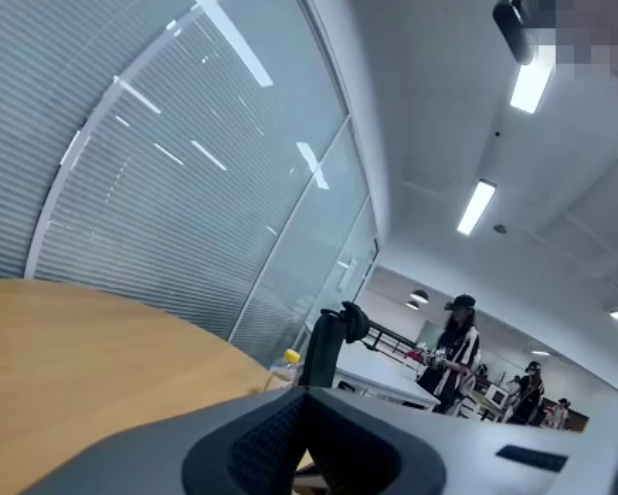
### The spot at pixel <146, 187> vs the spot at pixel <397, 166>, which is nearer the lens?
Of the two, the spot at pixel <146, 187> and the spot at pixel <397, 166>, the one nearest the camera is the spot at pixel <146, 187>.

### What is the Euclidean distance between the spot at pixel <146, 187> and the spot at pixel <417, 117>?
The straight-line distance between the spot at pixel <146, 187> and the spot at pixel <417, 117> is 9.6 feet.

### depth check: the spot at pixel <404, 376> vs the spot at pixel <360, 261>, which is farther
Of the spot at pixel <404, 376> and the spot at pixel <360, 261>, the more remote from the camera is the spot at pixel <360, 261>.

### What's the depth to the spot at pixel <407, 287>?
The z-distance from the camera to the spot at pixel <407, 287> is 13.6 feet.

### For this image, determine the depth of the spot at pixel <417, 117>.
From where the picture was taken, the spot at pixel <417, 117> is about 7.8 feet away.

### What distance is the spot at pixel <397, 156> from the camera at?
The distance between the lens and the spot at pixel <397, 156> is 9.6 feet.

